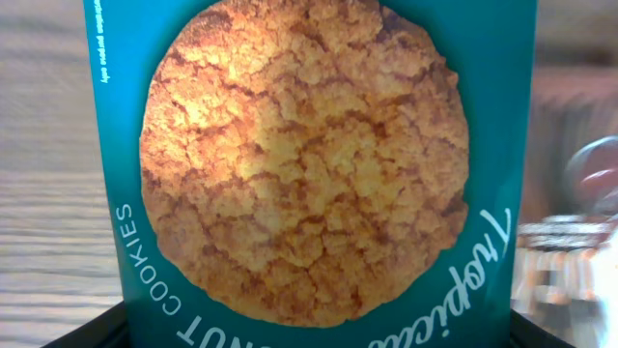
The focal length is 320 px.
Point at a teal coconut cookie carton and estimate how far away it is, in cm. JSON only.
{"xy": [312, 120], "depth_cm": 5.5}
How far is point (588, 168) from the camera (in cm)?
12.2
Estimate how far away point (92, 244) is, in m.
0.16
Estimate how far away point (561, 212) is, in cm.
12.3
